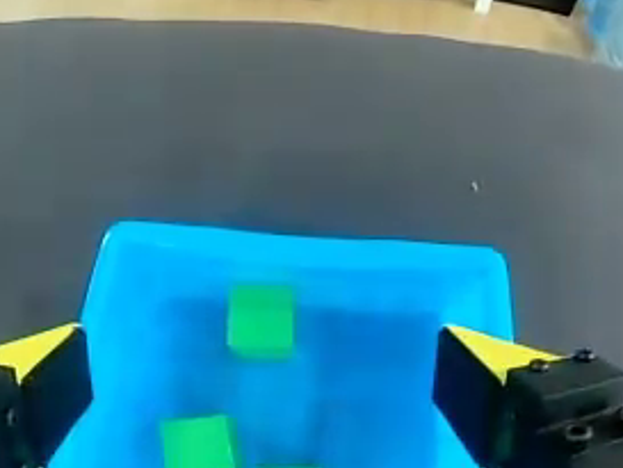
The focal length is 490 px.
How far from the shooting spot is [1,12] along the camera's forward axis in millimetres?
1407

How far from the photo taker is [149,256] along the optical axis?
201 mm

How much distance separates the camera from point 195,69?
325mm

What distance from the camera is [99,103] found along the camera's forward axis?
312 mm

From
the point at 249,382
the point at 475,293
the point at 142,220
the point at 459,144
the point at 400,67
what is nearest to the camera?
the point at 475,293

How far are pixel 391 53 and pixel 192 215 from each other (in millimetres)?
184

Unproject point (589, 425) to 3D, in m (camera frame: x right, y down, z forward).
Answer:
(0.048, 0.035, 0.069)

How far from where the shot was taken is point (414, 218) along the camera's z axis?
0.904 feet

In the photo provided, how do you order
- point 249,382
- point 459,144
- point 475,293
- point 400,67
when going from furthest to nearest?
point 400,67 > point 459,144 > point 249,382 > point 475,293

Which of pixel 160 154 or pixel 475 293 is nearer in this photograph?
pixel 475 293

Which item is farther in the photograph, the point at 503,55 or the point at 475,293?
the point at 503,55

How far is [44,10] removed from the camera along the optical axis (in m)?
1.404

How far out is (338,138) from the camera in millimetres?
299

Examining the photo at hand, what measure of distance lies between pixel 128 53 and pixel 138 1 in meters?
1.323

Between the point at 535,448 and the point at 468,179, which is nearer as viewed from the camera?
the point at 535,448

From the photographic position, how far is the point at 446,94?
315mm

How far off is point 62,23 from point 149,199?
211 millimetres

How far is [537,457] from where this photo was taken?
7.1 cm

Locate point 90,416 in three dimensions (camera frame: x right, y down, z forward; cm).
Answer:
(-8.9, 7.9, 17.6)

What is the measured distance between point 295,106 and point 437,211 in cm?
11.5

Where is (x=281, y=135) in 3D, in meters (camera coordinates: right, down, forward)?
(-0.019, -0.062, 0.300)

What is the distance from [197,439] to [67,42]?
327mm

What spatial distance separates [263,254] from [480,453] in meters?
0.119
